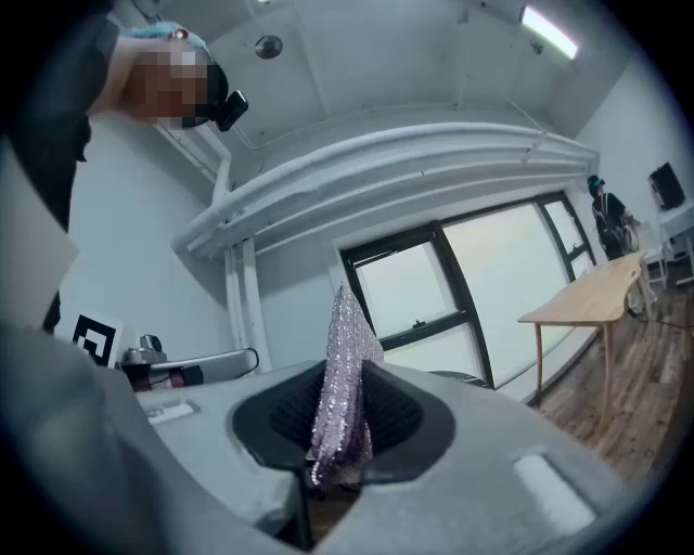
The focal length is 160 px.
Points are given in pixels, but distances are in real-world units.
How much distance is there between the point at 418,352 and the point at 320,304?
36.70 inches

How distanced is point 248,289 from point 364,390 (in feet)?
3.872

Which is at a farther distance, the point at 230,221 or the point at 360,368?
the point at 230,221

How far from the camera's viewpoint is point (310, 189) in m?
0.949

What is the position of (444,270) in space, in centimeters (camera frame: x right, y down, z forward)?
(86.1, -6.8, 136.2)

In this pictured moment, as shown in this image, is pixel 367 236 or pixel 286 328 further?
pixel 367 236

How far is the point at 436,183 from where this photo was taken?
1.192m

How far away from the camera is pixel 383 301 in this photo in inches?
56.27

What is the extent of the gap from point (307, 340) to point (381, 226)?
3.394 feet

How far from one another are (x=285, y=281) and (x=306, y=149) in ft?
4.392

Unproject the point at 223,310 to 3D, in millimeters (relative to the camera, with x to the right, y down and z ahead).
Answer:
(-1144, 298, 1261)

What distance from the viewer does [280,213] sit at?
99.7 cm

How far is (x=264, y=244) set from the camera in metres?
1.348

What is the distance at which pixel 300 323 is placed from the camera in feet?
3.780

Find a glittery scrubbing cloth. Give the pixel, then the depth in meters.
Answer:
[343, 369], 0.087 meters

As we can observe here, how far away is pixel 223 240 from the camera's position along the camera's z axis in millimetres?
1043

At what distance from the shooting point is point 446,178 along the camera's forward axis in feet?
3.832

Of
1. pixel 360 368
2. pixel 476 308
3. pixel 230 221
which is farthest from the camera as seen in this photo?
pixel 476 308
